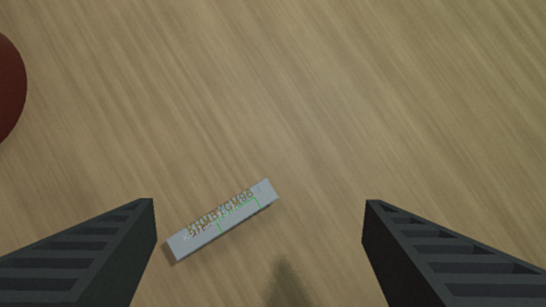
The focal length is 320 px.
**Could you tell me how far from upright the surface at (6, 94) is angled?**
0°

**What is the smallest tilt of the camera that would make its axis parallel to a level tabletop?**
85°

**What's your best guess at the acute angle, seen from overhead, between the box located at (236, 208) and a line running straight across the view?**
32°

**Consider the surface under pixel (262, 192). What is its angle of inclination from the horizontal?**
0°

